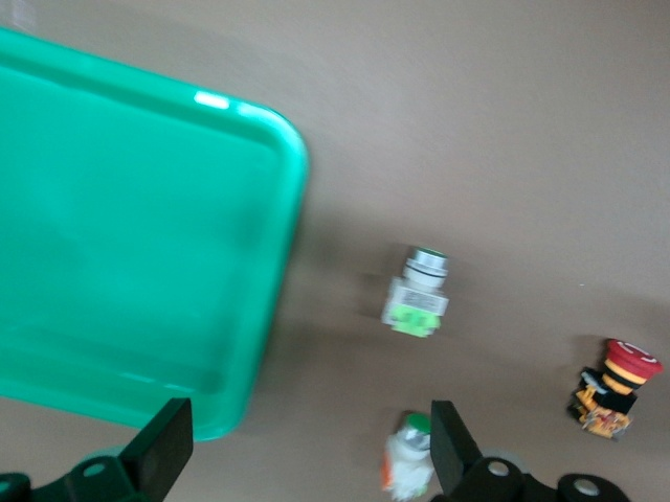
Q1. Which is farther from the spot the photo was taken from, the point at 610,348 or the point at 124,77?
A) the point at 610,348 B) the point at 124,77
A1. A

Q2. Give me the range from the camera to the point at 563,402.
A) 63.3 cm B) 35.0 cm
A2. B

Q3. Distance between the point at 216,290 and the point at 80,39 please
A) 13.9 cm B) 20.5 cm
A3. B

